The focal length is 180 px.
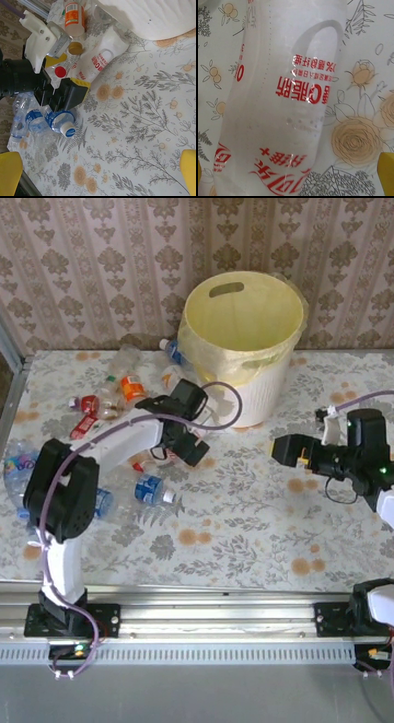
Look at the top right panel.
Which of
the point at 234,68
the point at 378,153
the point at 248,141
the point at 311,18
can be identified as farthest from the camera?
the point at 234,68

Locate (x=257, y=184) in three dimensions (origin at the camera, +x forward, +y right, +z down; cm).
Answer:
(12.9, -2.9, 6.4)

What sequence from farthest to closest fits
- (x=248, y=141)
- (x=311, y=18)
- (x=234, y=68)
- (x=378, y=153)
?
(x=234, y=68)
(x=378, y=153)
(x=248, y=141)
(x=311, y=18)

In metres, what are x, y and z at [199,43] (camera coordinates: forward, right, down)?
(0.172, -0.098, -0.055)

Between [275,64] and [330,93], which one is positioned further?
[330,93]

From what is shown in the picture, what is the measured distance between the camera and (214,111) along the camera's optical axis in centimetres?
17.6

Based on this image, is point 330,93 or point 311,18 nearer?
point 311,18

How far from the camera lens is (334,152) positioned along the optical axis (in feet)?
0.50

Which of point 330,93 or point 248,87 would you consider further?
point 330,93

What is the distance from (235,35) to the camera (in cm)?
16.2

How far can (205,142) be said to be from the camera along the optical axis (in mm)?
181

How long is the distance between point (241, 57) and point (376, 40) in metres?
0.10

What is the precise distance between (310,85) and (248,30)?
58 mm

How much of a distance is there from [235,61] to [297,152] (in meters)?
0.10

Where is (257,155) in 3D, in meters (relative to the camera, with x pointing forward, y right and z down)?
(0.125, -0.028, 0.041)

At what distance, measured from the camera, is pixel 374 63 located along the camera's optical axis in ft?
0.46

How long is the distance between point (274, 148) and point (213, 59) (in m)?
0.11

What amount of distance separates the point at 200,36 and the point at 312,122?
0.470 feet

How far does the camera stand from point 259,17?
0.372 ft

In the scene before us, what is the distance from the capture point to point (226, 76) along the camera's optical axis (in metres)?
0.17

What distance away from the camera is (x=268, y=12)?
110mm

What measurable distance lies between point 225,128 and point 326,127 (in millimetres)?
83

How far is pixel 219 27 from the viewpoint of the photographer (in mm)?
165
